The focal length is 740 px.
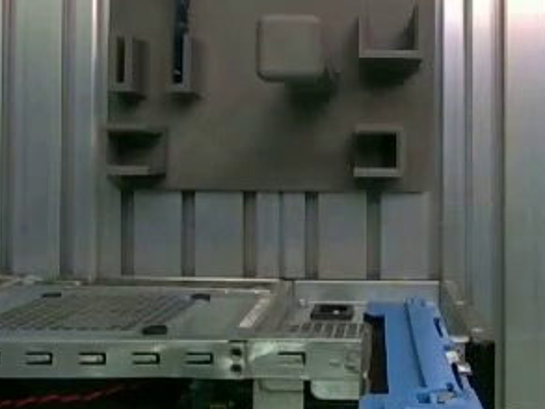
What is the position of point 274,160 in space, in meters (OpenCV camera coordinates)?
(0.002, -0.028, 0.468)

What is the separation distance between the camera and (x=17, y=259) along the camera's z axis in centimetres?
50.1

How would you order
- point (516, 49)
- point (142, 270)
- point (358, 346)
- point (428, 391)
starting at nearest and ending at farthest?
point (428, 391)
point (358, 346)
point (516, 49)
point (142, 270)

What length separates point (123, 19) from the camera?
47.5 centimetres

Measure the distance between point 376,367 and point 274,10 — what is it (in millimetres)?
318

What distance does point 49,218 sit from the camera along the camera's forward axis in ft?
1.630

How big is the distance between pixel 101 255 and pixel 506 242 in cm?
25.9

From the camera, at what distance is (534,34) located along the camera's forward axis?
17.60 inches

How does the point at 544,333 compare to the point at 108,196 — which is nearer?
the point at 544,333

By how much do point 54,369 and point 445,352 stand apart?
187 mm

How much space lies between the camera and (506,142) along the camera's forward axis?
0.453 metres

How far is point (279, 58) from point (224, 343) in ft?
0.408

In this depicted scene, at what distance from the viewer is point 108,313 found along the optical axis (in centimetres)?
37.2

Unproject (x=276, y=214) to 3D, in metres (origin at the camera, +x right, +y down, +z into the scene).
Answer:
(0.003, 0.006, 0.475)

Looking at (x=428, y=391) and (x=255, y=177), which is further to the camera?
(x=255, y=177)

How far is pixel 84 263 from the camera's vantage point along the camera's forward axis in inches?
19.45

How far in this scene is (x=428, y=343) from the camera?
0.641ft

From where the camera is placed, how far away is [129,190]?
1.597 feet

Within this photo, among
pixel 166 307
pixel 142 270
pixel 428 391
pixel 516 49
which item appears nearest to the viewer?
pixel 428 391

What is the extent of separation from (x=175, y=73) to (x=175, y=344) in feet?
0.641

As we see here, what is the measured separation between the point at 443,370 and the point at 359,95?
11.95 inches

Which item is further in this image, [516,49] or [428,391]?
[516,49]

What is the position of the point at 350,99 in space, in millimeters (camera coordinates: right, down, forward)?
(49, -66, 459)
